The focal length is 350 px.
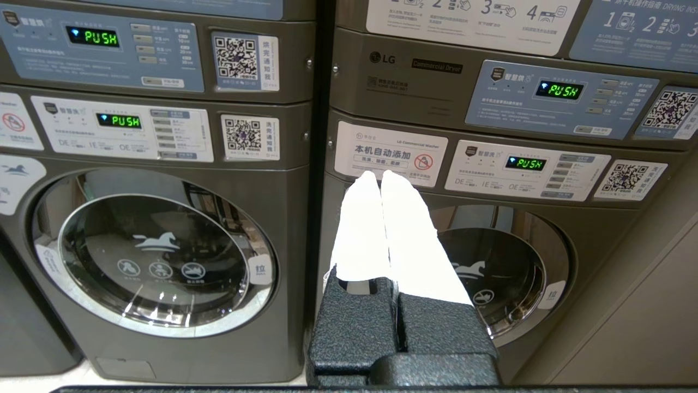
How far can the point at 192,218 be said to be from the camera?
0.757m

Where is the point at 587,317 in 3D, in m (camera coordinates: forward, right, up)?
(0.976, 0.652, -0.328)

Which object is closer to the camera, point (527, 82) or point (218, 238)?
point (527, 82)

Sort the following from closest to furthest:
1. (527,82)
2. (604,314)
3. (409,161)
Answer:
(527,82)
(409,161)
(604,314)

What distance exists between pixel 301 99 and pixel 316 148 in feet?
0.423

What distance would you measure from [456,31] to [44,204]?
2.730 ft

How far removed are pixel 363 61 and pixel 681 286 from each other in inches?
37.32

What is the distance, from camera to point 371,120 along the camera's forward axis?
0.602 m

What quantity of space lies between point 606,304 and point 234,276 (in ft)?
3.156

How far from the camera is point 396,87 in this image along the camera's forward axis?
0.564 metres

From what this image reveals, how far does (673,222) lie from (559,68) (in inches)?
20.49

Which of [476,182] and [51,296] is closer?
[476,182]

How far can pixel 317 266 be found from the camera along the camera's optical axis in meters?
0.882

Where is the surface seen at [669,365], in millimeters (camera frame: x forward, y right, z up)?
(1046, 937, -491)

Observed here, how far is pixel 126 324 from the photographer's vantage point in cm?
93.4

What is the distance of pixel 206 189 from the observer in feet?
2.312

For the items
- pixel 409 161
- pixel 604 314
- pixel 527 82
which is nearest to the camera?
pixel 527 82

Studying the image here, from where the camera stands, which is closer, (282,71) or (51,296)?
(282,71)

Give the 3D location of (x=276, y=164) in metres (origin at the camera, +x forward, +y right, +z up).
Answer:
(0.678, -0.139, 0.065)

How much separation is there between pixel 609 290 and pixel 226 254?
3.134ft

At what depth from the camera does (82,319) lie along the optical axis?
0.942 metres

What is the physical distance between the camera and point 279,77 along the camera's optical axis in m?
0.576

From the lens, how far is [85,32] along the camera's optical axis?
51.9cm
